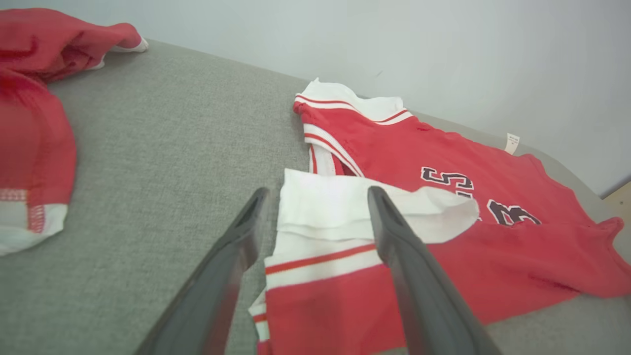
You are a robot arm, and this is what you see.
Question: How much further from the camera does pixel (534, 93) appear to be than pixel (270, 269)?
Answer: 0.463m.

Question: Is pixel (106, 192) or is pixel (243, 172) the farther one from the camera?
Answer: Pixel (243, 172).

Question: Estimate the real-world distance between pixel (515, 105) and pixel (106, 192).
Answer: 0.844m.

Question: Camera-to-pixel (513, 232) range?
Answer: 0.218m.

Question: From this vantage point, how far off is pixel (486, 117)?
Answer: 0.633m.

